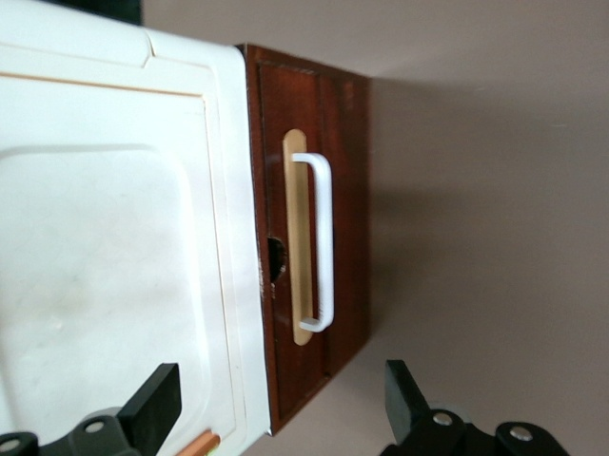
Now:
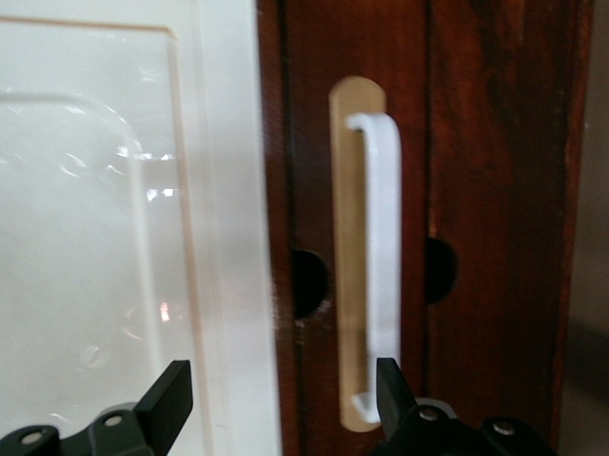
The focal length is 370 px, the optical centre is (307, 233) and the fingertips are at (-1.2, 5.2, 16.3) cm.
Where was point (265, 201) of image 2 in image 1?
[254, 209]
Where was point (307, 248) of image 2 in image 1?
[274, 236]
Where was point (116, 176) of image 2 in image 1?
[174, 199]
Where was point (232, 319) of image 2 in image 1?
[240, 290]
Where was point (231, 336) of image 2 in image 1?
[239, 302]
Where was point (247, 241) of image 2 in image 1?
[246, 236]
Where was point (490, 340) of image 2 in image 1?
[348, 274]
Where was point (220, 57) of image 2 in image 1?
[229, 116]
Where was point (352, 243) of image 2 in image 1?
[295, 229]
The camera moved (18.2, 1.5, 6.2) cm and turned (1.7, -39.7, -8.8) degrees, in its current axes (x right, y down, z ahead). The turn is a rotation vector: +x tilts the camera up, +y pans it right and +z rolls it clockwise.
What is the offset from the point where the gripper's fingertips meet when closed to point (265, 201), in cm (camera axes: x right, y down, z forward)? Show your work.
Match in image 1: (254, 209)
Lens distortion: small
With the camera's turn undone = (254, 209) rotated by (-1.7, 39.7, 8.8) degrees = (537, 231)
Parallax in x = 537 - 265 = 272 px
Pixels from centre = 537 - 307 = 230 px
Depth = (focal length * move right - pixels from centre * move ahead) / parallax = (370 * 18.2 - 230 * 6.2) / 272 = (6734 - 1426) / 272 = 5308 / 272 = 19.5 cm
Right of the camera = (x - centre x) * depth / focal length = (265 - 307) * 19.5 / 370 = -2.2 cm
Down from the camera = (y - centre y) * depth / focal length = (201 - 233) * 19.5 / 370 = -1.7 cm
Offset = (right, down, depth) - fingertips = (-2.2, -1.7, 19.5) - (-1.2, 5.2, 16.3) = (-1.0, -6.9, 3.2) cm
Between the fingers? no
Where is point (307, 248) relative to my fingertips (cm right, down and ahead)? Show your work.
Match in image 1: (274, 236)
Lens distortion: small
With the camera's turn undone = (274, 236) rotated by (-1.7, 39.7, 8.8) degrees = (560, 266)
Parallax in x = 560 - 307 = 253 px
Pixels from centre = 560 - 307 = 253 px
Depth = (focal length * move right - pixels from centre * move ahead) / parallax = (370 * 18.2 - 253 * 6.2) / 253 = (6734 - 1568.6) / 253 = 5165.4 / 253 = 20.4 cm
Right of the camera = (x - centre x) * depth / focal length = (307 - 307) * 20.4 / 370 = 0.0 cm
Down from the camera = (y - centre y) * depth / focal length = (248 - 233) * 20.4 / 370 = 0.8 cm
Offset = (right, down, depth) - fingertips = (0.0, 0.8, 20.4) - (-1.2, 5.2, 16.3) = (1.2, -4.4, 4.1) cm
Between the fingers? no
